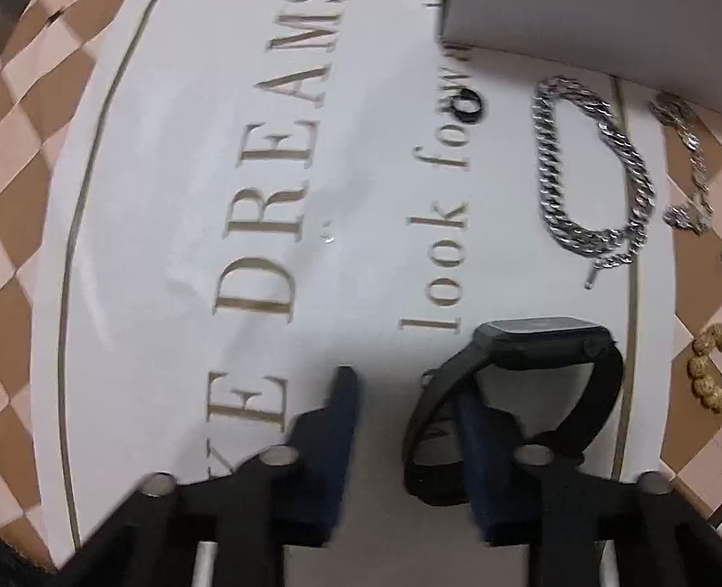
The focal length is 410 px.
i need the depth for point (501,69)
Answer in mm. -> It's 139 millimetres away.
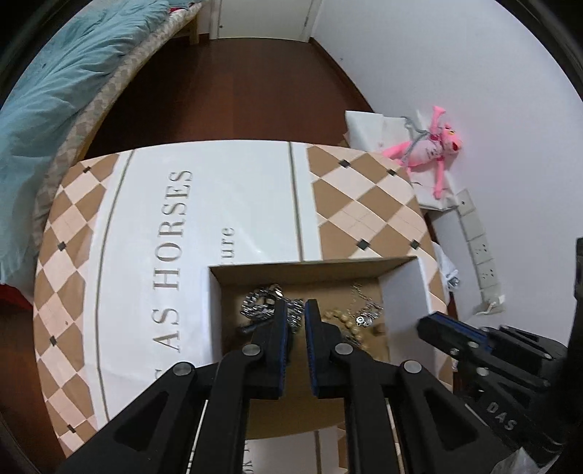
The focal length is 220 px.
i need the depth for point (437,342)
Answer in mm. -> It's 119 millimetres away.
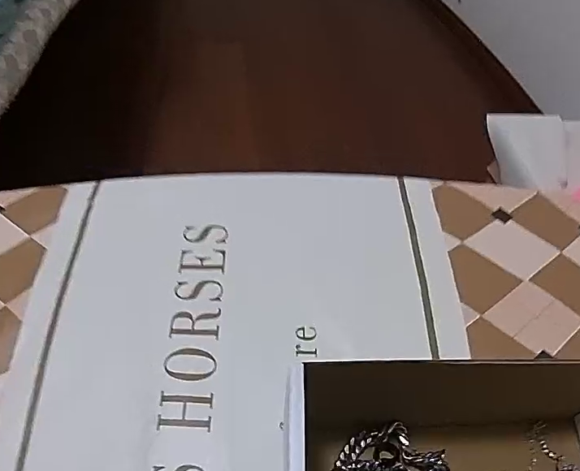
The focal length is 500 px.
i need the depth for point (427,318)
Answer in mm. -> It's 290 millimetres away.
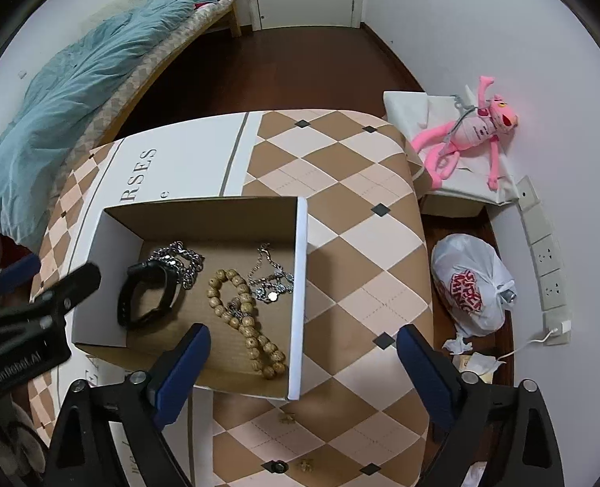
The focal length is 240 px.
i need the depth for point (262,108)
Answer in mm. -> It's 977 millimetres away.
